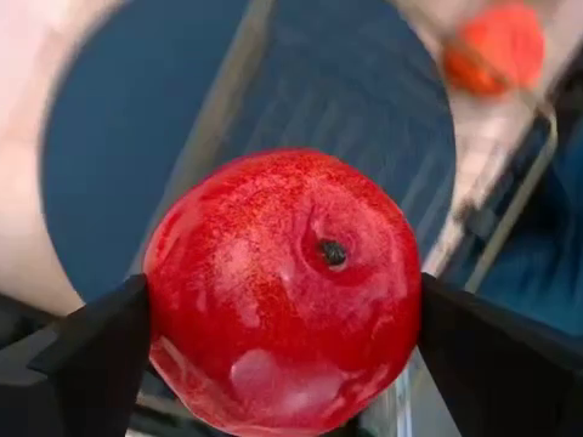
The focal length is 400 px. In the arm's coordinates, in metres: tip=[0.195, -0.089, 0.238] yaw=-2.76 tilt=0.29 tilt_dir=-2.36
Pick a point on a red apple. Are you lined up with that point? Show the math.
Red apple: pixel (283, 265)
Going straight down, the gripper lands at: (281, 290)
Gap right in the image ≈ -0.008 m
Gap up in the image ≈ 0.016 m
Image right, in the arm's axes = (cos(yaw), sin(yaw)) = (cos(-2.76), sin(-2.76)) = (-0.928, -0.372)
Image up, in the arm's axes = (-sin(yaw), cos(yaw)) = (0.372, -0.928)
Move = gap right × image right + gap up × image up = -0.008 × (-0.928, -0.372) + 0.016 × (0.372, -0.928) = (0.013, -0.012) m
Goal = tip + move = (0.195, -0.089) + (0.013, -0.012) = (0.208, -0.101) m
Distance to move = √(0.013² + (-0.012)²) = 0.018 m
Lined up (within 0.02 m)? 0.018 < 0.02, so yes
